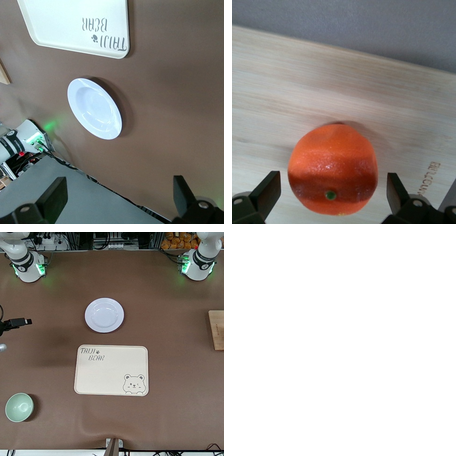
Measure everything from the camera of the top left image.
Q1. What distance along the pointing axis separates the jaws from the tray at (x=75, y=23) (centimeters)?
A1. ~32.7 centimeters.

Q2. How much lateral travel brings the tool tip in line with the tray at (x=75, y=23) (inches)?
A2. 5.2 inches left.

